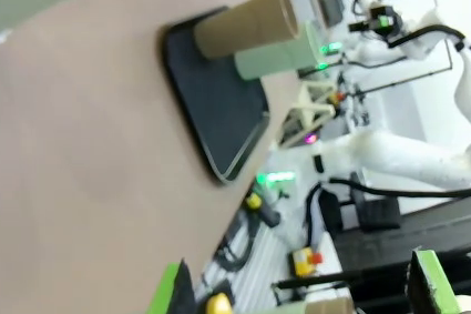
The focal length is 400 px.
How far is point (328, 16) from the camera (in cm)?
235.8
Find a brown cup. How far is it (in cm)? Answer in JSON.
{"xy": [263, 20], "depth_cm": 59.3}
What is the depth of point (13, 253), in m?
0.261
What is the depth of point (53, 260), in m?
0.298
